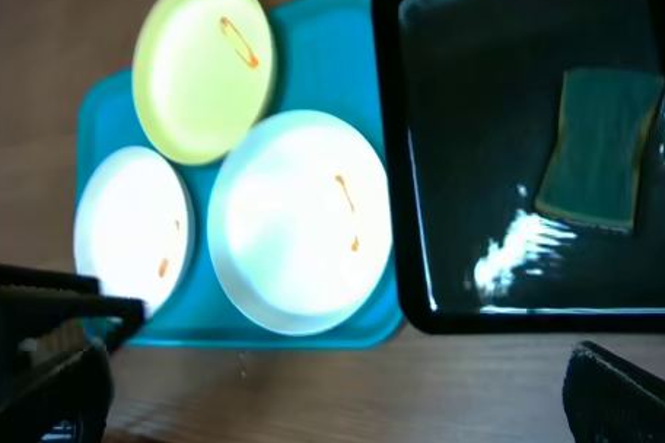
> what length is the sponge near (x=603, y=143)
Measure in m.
about 0.100 m
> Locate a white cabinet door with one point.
not in the image
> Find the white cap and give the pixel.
not in this picture
